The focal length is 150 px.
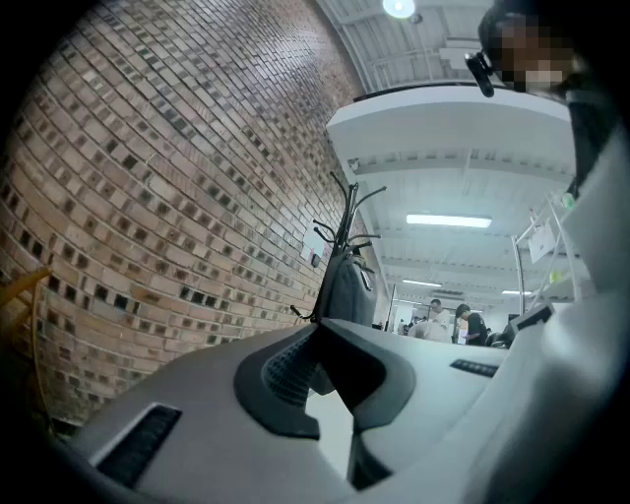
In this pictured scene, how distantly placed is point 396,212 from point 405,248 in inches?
54.04

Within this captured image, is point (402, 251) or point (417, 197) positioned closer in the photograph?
point (417, 197)

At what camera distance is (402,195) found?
6.505 feet

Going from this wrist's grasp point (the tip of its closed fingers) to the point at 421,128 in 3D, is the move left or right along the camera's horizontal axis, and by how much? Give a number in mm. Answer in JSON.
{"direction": "right", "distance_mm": 830}

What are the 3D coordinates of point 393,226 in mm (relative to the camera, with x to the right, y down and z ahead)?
(1543, -489, 2761)

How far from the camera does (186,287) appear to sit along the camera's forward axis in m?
0.468

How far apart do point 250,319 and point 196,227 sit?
535 millimetres

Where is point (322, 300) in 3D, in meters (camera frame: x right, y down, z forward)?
(0.018, 0.143, 0.417)

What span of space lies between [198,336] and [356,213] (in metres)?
1.961

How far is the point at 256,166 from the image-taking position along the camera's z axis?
67.8cm

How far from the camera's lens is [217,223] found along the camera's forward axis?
0.559 metres

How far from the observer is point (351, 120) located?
994 mm

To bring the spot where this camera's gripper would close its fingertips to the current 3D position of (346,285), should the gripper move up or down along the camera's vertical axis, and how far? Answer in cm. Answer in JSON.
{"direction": "down", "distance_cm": 4.4}

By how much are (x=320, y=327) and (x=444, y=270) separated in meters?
4.732

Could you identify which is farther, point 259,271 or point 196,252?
point 259,271

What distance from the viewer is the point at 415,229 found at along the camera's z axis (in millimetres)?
2600

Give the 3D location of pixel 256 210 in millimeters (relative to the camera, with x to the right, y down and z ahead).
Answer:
(-305, -211, 715)

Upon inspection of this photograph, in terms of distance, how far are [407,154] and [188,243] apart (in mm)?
2139

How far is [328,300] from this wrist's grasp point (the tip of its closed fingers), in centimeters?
30.2

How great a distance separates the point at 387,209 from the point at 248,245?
239.9 centimetres

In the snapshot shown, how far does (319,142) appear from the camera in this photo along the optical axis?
108.7 cm

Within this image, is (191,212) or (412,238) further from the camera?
(412,238)

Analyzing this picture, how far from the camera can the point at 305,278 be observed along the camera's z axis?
111.3 centimetres

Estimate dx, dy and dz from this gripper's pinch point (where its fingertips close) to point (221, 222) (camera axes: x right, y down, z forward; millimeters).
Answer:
(-417, -177, 467)

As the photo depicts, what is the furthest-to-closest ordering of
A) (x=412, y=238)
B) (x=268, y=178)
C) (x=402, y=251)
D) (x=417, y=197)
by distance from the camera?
(x=402, y=251)
(x=412, y=238)
(x=417, y=197)
(x=268, y=178)

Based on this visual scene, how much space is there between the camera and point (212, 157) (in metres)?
0.490

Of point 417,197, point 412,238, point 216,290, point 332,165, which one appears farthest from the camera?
point 412,238
